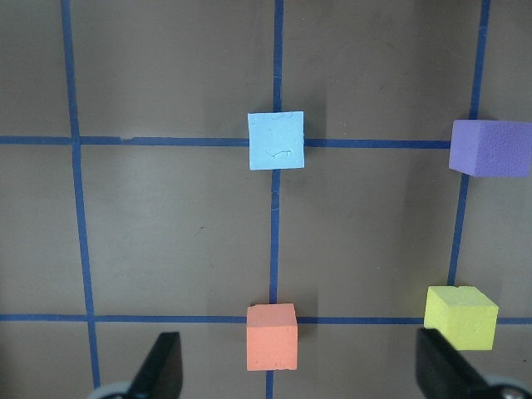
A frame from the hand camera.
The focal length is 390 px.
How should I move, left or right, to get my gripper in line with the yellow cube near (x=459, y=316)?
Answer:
right
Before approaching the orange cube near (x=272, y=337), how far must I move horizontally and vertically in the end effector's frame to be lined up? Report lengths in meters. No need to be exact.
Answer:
left 0.01, down 0.14
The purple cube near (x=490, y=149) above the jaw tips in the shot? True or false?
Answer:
true
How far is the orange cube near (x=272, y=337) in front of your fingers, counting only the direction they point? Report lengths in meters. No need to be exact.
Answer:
0.29
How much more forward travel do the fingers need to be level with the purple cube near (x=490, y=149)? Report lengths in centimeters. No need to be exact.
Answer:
27
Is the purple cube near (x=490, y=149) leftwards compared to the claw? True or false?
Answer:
false
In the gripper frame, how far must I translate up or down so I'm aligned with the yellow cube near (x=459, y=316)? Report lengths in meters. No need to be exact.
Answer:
down 0.12
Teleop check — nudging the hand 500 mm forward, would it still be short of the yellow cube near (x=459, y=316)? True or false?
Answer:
false
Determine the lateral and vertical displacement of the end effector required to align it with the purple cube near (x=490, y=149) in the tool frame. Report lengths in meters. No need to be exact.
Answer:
right 0.23, up 0.08
